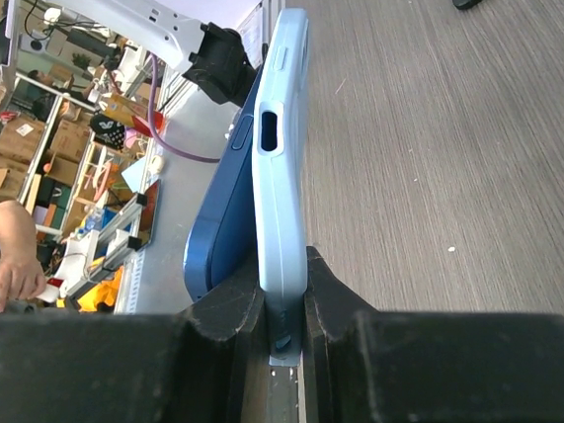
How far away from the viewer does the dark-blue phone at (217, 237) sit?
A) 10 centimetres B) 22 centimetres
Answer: A
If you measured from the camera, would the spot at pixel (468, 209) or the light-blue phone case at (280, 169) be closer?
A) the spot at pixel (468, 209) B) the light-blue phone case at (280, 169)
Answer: B
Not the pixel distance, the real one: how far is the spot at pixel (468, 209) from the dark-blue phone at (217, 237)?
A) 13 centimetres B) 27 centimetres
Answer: B
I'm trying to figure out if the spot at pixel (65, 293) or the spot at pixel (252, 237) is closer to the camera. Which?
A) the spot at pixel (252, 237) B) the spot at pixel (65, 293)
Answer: A
